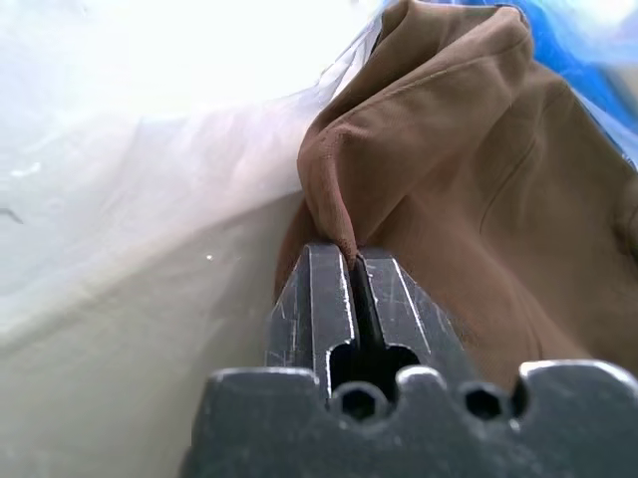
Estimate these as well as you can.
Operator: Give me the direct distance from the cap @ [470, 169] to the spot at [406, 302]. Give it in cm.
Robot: ~8.9 cm
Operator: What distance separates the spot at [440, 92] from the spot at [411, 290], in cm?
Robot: ~7.4 cm
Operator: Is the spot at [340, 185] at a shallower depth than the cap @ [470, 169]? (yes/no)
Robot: yes
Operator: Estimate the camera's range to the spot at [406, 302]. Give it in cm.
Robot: ~7.1 cm
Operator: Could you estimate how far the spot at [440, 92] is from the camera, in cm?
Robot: ~11.9 cm
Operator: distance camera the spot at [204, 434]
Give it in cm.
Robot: ~4.3 cm
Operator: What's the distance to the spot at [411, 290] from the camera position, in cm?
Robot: ~7.3 cm
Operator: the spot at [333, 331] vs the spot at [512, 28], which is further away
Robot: the spot at [512, 28]
